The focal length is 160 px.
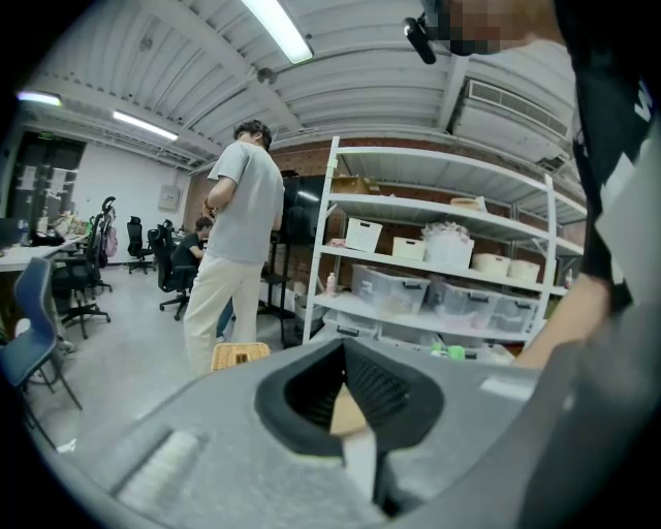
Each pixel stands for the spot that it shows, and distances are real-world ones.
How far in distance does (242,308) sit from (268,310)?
0.967 meters

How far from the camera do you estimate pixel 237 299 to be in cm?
85.5

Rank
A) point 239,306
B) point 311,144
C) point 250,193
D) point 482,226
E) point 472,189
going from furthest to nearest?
point 311,144
point 472,189
point 482,226
point 239,306
point 250,193

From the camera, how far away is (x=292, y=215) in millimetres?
1490

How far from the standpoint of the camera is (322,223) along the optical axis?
1183 millimetres

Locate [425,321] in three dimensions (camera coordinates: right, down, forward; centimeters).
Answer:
(61.1, 41.7, 98.4)

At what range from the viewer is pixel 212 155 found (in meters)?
2.490

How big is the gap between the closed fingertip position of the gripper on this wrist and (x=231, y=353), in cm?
32.8

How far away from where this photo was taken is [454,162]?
2.964 feet

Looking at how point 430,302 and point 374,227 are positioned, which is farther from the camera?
point 430,302

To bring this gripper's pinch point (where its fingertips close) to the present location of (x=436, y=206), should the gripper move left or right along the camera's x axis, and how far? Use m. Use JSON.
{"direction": "right", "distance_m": 0.662}

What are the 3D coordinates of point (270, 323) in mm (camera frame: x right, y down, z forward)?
(-789, 712, 1668)

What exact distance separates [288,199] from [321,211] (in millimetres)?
541

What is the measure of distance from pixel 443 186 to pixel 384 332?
1564 mm

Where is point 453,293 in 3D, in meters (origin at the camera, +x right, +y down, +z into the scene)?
(0.777, 0.210, 0.903)

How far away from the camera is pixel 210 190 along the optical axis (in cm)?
255.4

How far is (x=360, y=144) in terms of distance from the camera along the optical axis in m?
1.666

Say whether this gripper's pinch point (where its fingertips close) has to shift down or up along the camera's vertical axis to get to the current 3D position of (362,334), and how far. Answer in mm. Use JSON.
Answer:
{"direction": "down", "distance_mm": 466}

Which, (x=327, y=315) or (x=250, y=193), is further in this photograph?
(x=327, y=315)

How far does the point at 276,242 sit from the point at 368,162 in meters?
1.193

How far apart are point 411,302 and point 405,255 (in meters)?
0.343

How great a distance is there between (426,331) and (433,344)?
0.177 metres

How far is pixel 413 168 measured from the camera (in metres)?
1.178

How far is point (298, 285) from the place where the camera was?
1.919 meters

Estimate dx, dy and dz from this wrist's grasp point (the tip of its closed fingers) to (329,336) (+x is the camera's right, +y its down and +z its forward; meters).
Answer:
(-0.071, 0.523, 1.047)

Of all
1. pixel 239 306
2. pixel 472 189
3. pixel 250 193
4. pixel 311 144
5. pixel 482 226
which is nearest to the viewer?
pixel 250 193
